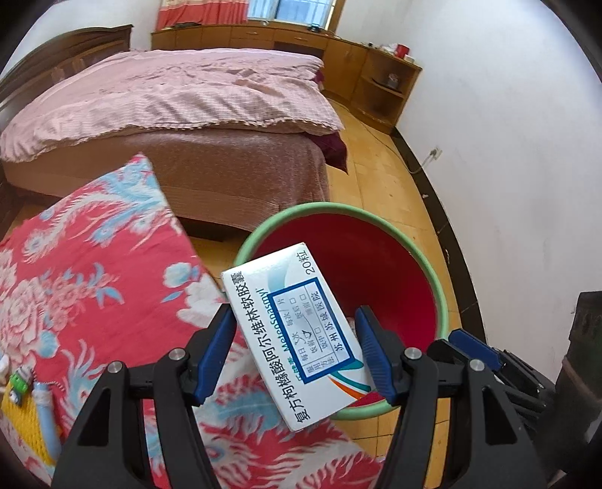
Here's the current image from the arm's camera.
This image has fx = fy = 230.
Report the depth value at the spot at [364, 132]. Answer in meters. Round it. Around 1.85 meters
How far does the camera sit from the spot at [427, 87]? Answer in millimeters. Around 1308 millimeters
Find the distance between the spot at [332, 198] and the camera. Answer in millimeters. Around 1151 millimeters
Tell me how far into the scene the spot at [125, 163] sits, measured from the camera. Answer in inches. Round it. Around 20 inches
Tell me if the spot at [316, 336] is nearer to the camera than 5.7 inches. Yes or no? Yes
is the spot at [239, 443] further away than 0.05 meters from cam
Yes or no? Yes
